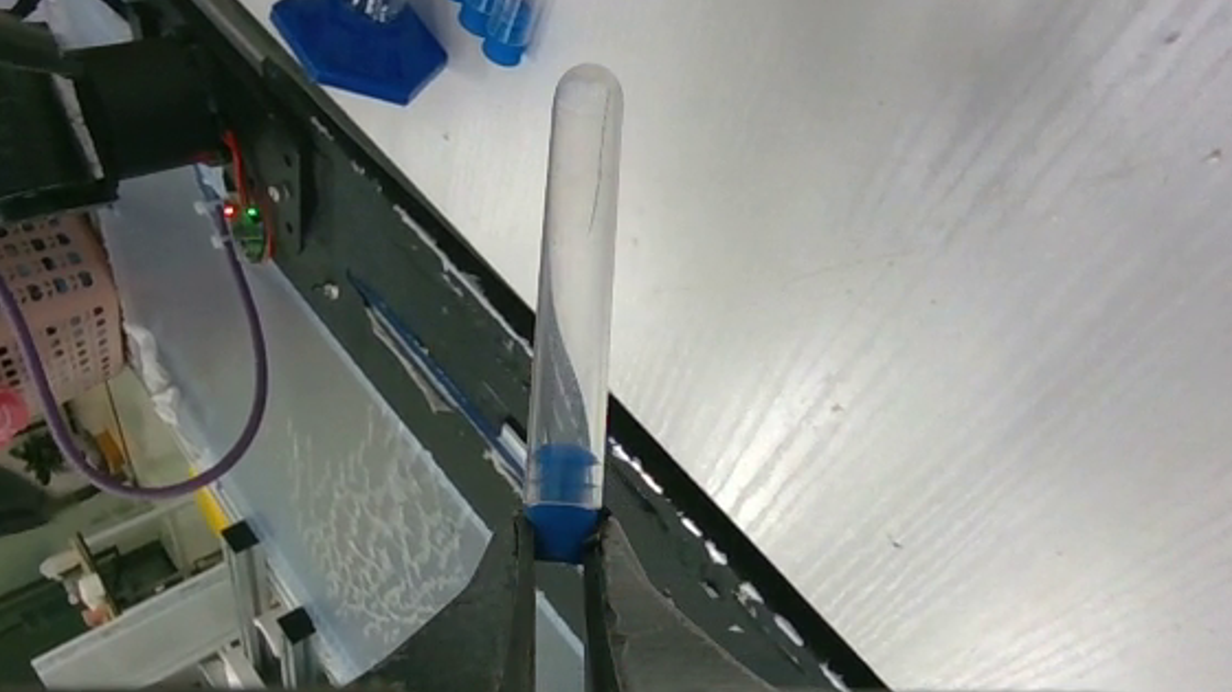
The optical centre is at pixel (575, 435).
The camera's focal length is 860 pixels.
Taking the camera as the origin, where is the blue-capped tube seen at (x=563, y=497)? Express it as x, y, z in cm along x forward, y left, z up.
Answer:
(13.4, 0.2, -1.0)
